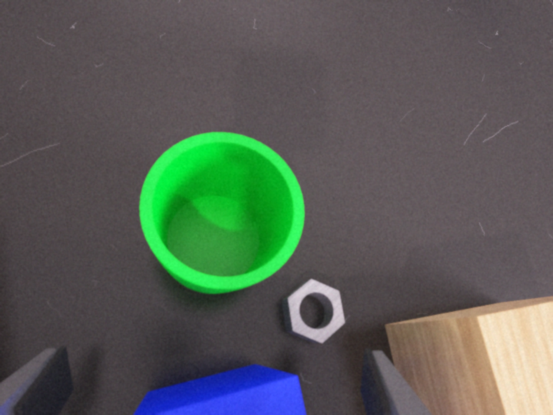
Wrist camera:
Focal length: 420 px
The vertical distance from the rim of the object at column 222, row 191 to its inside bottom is 4.0 cm.
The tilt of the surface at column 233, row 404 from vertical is 90°.
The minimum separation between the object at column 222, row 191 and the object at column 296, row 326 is 1.3 cm.
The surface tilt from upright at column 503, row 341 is 90°.
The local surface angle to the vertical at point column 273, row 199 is 4°.
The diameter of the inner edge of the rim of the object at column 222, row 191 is 4.0 cm.
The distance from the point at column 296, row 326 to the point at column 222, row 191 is 5.5 cm.
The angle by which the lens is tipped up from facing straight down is 22°.
